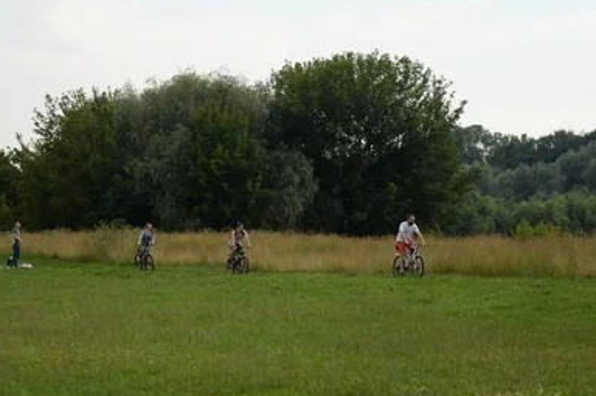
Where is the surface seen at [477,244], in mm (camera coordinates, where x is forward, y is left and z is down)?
(36185, -6255, 1628)

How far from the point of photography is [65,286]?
31.5 m

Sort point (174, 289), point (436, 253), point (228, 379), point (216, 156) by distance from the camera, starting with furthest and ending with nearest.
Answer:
point (216, 156)
point (436, 253)
point (174, 289)
point (228, 379)

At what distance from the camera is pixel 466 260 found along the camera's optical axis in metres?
35.2

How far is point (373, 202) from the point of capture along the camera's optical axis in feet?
243

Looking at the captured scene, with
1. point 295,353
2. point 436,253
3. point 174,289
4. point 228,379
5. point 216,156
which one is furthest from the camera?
point 216,156

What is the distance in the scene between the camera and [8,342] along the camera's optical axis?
1809 cm

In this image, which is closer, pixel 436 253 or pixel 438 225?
pixel 436 253

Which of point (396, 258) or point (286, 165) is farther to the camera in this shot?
point (286, 165)

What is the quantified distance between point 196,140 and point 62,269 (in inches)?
1048

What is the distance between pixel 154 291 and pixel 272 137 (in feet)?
148

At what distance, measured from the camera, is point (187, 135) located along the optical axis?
66.8 meters

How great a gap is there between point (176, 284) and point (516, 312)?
501 inches

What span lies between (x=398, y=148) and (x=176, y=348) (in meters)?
59.8

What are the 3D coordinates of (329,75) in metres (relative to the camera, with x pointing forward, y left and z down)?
(75.13, -2.31, -8.94)

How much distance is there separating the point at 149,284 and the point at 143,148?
136ft

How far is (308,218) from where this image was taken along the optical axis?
7160 centimetres

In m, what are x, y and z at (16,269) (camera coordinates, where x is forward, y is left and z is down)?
(41.01, 11.38, 2.88)

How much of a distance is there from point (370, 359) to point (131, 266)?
28.7m

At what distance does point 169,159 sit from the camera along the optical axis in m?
66.8

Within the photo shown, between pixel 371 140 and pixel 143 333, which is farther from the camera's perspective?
pixel 371 140

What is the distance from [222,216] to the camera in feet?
222

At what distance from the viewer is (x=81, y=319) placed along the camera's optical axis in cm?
2168
